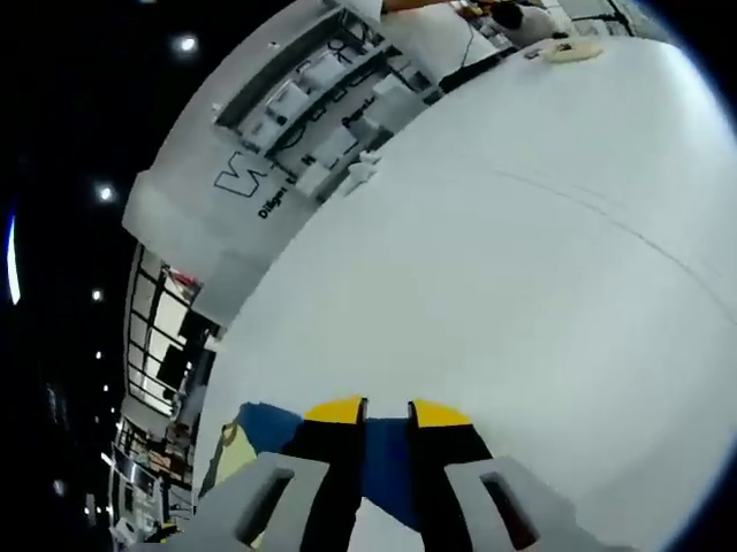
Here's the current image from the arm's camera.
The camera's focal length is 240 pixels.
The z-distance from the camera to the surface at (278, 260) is 0.954m.
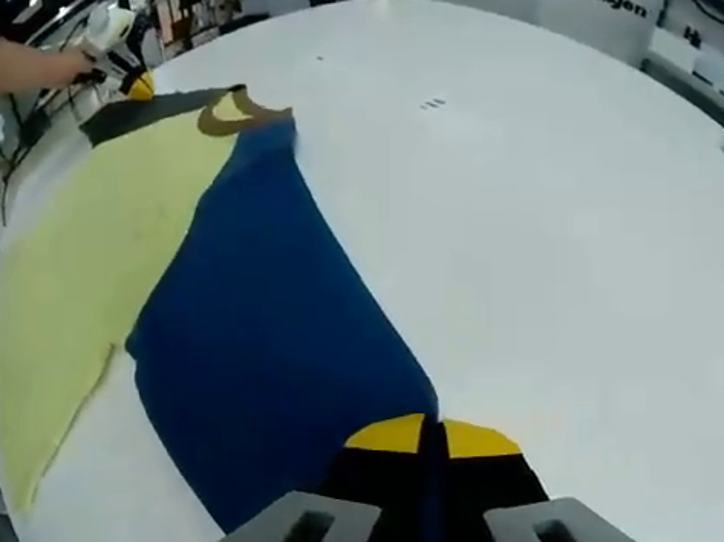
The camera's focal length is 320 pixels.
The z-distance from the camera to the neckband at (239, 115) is 0.277m.
